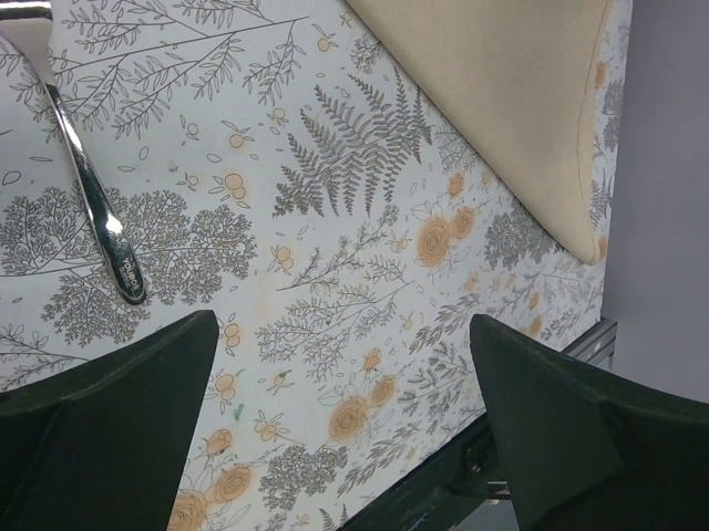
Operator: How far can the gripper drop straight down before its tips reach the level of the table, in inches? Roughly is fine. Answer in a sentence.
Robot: I'd estimate 6 inches.
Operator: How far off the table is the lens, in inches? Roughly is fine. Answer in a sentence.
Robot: It's 10 inches up.
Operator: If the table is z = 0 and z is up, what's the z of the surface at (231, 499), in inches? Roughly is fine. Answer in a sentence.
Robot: It's 0 inches up.
